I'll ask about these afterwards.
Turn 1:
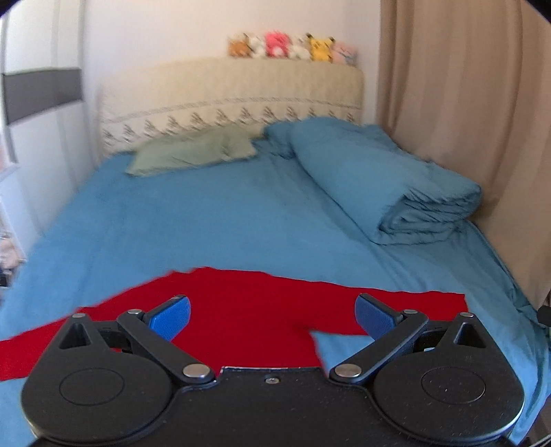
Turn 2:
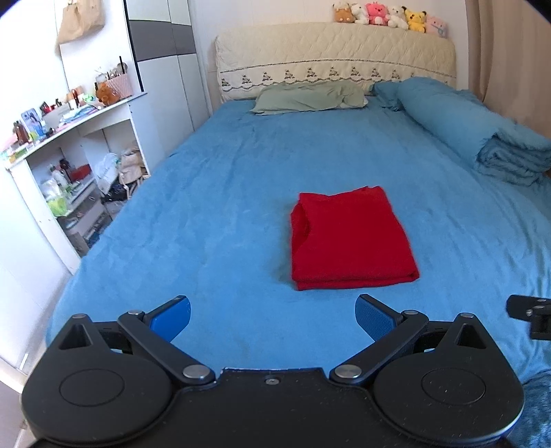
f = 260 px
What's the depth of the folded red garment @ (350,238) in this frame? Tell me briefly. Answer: It's about 0.507 metres away.
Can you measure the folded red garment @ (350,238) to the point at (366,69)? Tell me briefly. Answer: About 1.539 metres.
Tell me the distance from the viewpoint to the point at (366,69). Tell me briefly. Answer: I'd say 1.387 metres.
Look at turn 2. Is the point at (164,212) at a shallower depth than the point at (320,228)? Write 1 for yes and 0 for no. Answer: 0
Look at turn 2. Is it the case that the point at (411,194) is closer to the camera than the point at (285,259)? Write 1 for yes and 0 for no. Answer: 0
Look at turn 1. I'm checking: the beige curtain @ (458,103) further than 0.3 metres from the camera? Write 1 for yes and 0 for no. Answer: 1
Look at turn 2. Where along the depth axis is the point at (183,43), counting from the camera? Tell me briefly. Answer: About 1.279 metres.
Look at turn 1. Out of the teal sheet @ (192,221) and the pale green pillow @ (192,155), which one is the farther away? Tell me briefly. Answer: Looks like the pale green pillow.
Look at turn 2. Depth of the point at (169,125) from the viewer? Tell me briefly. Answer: That's 1.258 metres.
